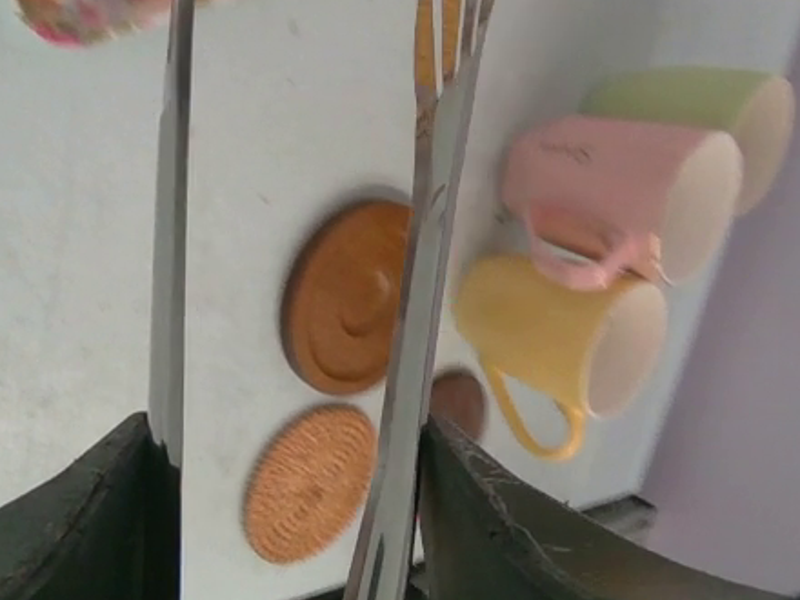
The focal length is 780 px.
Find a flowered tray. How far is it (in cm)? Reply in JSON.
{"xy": [86, 4], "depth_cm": 27.8}
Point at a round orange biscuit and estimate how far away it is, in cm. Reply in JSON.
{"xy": [311, 477], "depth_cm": 44.8}
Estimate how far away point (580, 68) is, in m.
0.49
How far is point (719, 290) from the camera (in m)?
0.78
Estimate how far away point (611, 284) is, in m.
0.42
